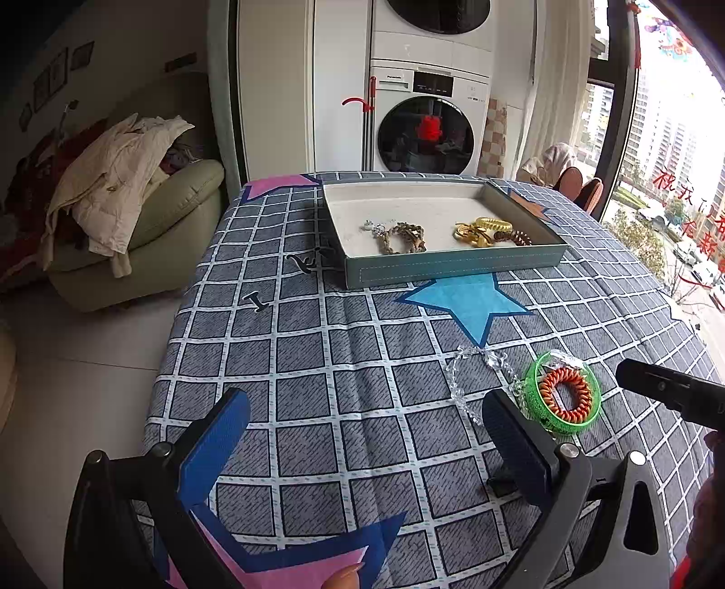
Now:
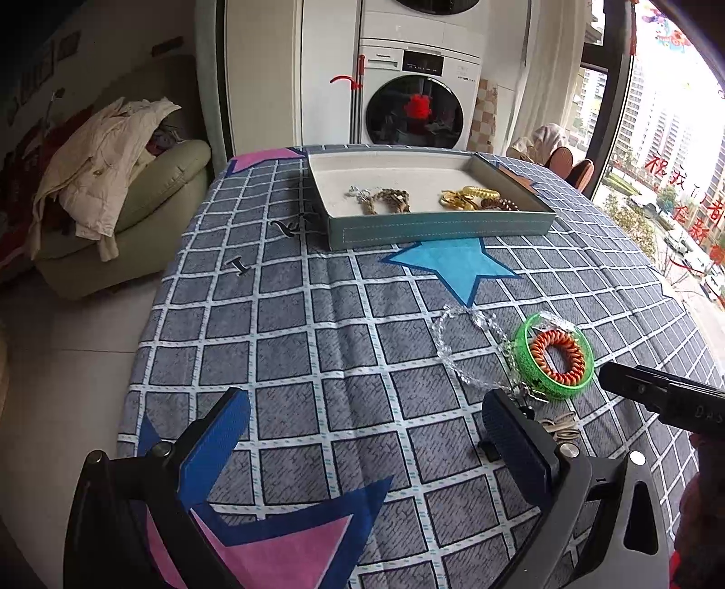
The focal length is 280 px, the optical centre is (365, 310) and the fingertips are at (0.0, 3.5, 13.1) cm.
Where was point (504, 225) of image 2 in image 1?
[517, 260]
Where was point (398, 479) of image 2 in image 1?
[411, 514]
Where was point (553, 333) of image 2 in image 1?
[562, 371]
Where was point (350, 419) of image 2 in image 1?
[367, 459]
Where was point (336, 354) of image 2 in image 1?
[354, 396]
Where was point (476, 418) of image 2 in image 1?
[486, 457]
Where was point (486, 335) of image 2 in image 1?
[498, 376]
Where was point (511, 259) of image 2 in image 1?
[523, 295]
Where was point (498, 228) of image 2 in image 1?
[511, 263]
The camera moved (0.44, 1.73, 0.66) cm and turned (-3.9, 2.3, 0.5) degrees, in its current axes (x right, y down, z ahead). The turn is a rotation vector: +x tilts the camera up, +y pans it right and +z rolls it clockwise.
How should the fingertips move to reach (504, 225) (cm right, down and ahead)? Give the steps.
Same point in image 1: (517, 260)
Lens distortion: too large to triangulate
Depth by eye ≈ 27.8 cm
Right of the camera ≈ 15.7 cm
Down from the camera ≈ -9.5 cm
From the fingertips = (right, down, depth) - fingertips = (15.7, -9.5, 27.8) - (0.0, 3.5, 13.1) = (15.7, -13.0, 14.7) cm
Between the fingers? no
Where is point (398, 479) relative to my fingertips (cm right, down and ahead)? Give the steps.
Same point in image 1: (411, 514)
Lens distortion: too large to triangulate
Depth by eye ≈ 12.9 cm
Right of the camera ≈ 1.8 cm
Down from the camera ≈ 9.0 cm
From the fingertips = (right, down, depth) - fingertips = (1.8, 9.0, 12.9) - (0.0, 3.5, 13.1) = (1.8, 5.5, -0.2) cm
Between the fingers? no
